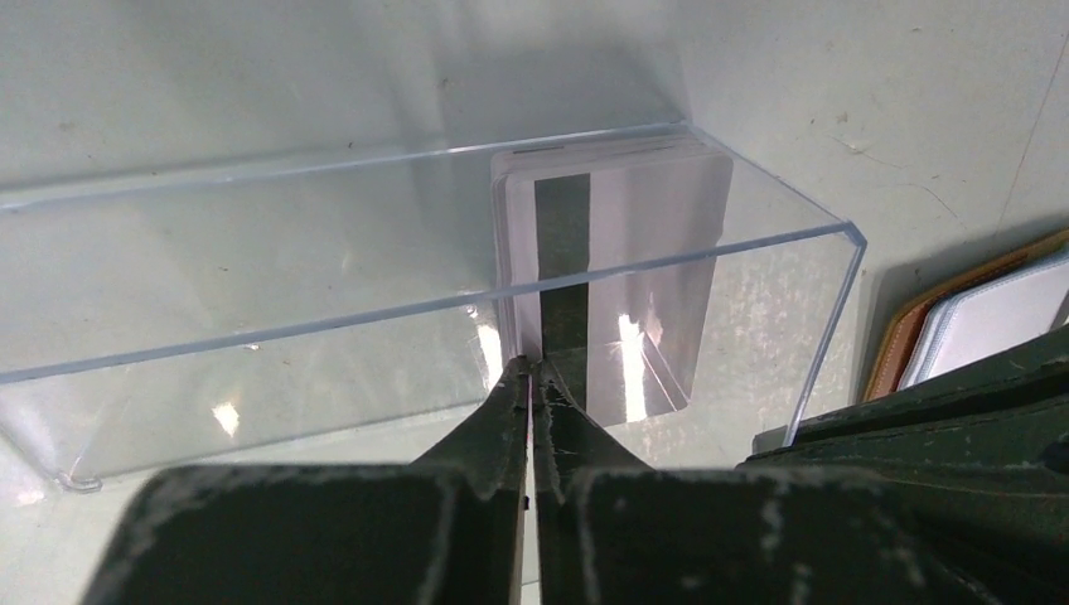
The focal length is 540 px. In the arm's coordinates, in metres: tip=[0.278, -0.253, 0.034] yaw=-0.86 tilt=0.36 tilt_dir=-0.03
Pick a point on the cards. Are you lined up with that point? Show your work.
Cards: pixel (630, 227)
Going straight down, the gripper lands at: (522, 345)
Offset right in the image: about 0.029 m
Offset up in the image: about 0.037 m
Image right, in the arm's axes = (cos(yaw), sin(yaw)) = (cos(-0.86), sin(-0.86)) = (0.652, -0.758)
Image up, in the arm's axes = (-sin(yaw), cos(yaw)) = (0.758, 0.652)
Move = offset right * image right + offset up * image up = 0.029 * (0.652, -0.758) + 0.037 * (0.758, 0.652) = (0.047, 0.002) m
Target = tip + move = (0.278, -0.253) + (0.047, 0.002) = (0.325, -0.251) m
Length of the move = sqrt(0.047^2 + 0.002^2) = 0.047 m
Lined up (within 0.02 m)? 0.047 >= 0.02, so no
